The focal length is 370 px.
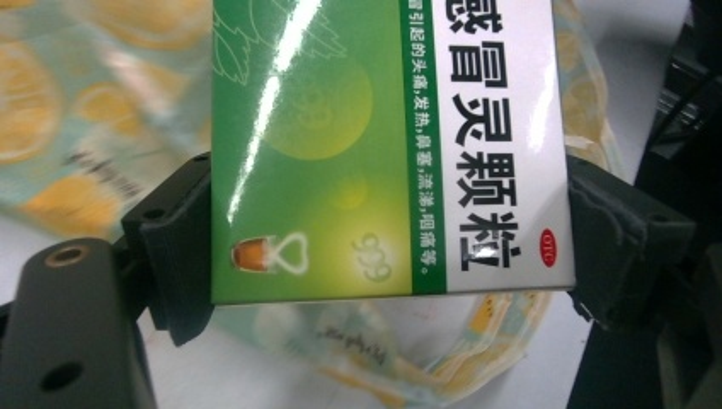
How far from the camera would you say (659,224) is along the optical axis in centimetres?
6.5

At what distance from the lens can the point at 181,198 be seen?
3.08 inches

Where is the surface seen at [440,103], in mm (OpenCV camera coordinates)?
(19, -24, 89)

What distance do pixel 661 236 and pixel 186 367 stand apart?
192 millimetres

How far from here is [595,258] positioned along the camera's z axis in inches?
3.09

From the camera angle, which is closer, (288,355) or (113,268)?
(113,268)

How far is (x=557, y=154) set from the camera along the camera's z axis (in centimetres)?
8.8

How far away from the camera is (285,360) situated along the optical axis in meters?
0.18

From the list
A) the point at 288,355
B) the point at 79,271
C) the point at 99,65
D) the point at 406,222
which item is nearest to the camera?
the point at 79,271

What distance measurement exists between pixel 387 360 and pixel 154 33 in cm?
25.1

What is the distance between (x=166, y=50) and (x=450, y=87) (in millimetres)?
222

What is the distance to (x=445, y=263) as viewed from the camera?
8.4 centimetres

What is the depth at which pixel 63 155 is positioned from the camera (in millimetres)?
201

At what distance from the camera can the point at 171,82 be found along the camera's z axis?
0.23 meters

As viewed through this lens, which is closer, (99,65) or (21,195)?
(21,195)

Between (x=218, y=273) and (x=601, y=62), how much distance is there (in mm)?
331

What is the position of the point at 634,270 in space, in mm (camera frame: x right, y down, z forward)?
(52, 13, 69)
